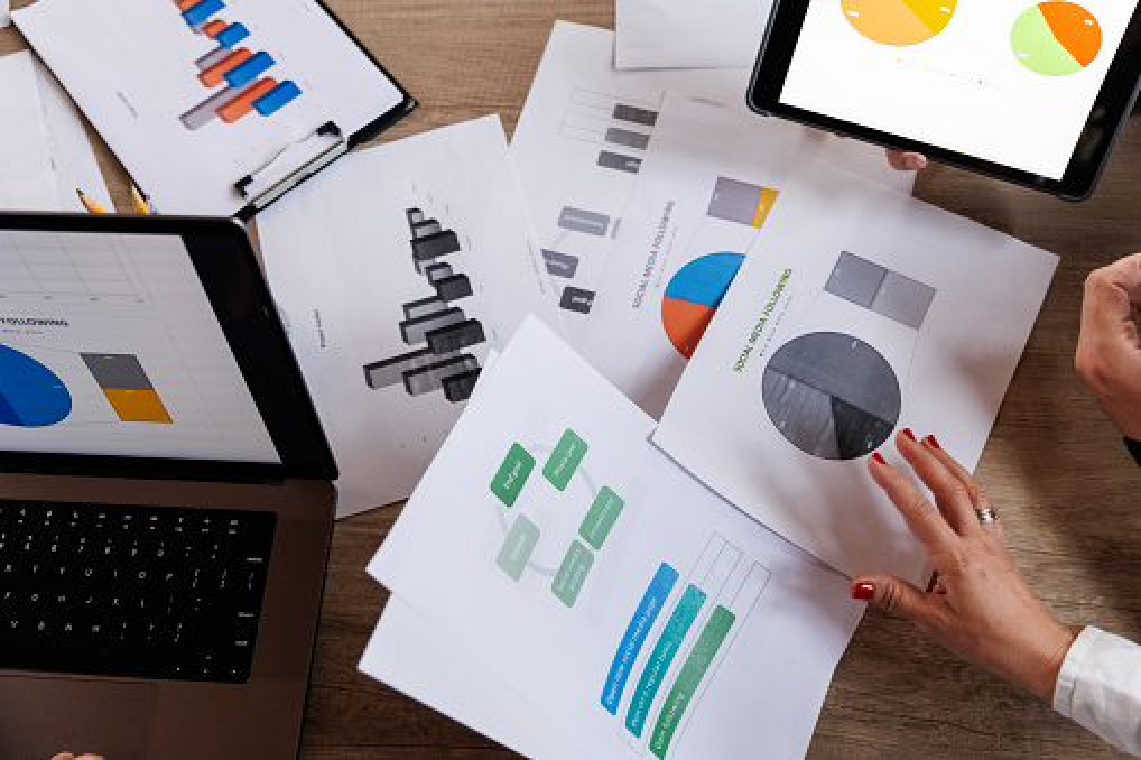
Give the depth of the metal clipboard clip relative to the camera. I need it in cm. 120.9 cm
distance camera the white paper at (852, 364)
I need it in cm. 114.9 cm
Tell me how far it is between pixel (1126, 79) and the metal clipboard clip at (288, 175). I need it in cm. 68.2 cm
distance camera pixel (431, 312)
I need it in cm. 118.9 cm
Taking depth into account, what's the distance between the white paper at (852, 364) and pixel (548, 460) in cm? 28.2 cm
how much further back is pixel (1126, 79) compared to pixel (57, 232)
I need it in cm. 14.7 cm
Pixel (548, 460) is how far from the camera in cm? 103.3 cm
